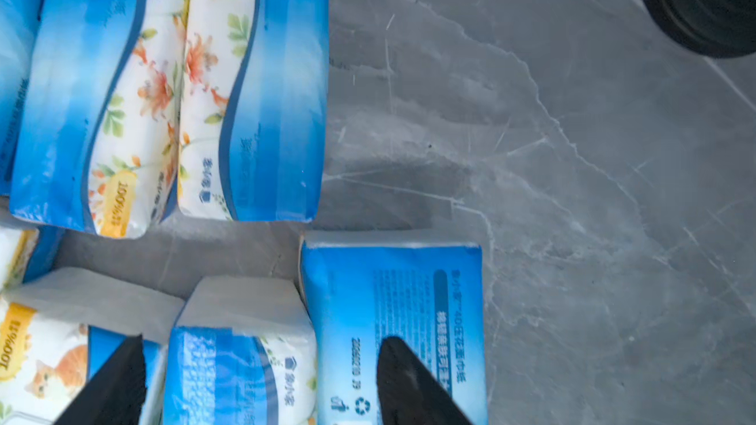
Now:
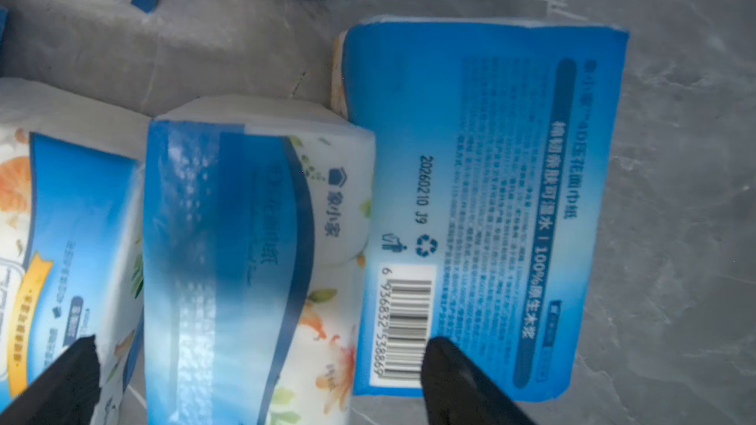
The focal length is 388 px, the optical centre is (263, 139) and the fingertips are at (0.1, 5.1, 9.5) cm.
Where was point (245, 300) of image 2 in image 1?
out of view
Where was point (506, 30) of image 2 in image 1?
[399, 251]
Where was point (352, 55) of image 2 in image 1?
[304, 264]
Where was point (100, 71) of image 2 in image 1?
[129, 257]
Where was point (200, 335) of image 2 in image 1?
out of view
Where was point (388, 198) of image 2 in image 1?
[332, 370]
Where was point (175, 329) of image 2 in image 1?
out of view
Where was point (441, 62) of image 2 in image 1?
[359, 274]
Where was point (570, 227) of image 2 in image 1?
[463, 389]
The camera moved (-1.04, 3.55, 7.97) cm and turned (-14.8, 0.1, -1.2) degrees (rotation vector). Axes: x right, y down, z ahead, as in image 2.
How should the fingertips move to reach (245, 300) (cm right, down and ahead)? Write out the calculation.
In image 1: out of view, so can't triangulate
Depth by eye ≈ 10.9 cm
Right of the camera ≈ -0.5 cm
Down from the camera ≈ 4.2 cm
Offset = (right, down, depth) - fingertips = (-0.5, 4.2, 10.9) - (0.1, 5.1, 9.5) = (-0.6, -0.9, 1.4) cm
Between the fingers? no
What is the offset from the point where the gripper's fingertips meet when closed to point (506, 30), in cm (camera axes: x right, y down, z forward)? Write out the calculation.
In image 1: (399, 251)
Lens distortion: small, but non-square pixels can throw off triangulation
Depth by eye ≈ 12.6 cm
Right of the camera ≈ 7.9 cm
Down from the camera ≈ -3.3 cm
Offset = (right, down, depth) - fingertips = (7.9, -3.3, 12.6) - (0.1, 5.1, 9.5) = (7.8, -8.4, 3.1) cm
Between the fingers? no
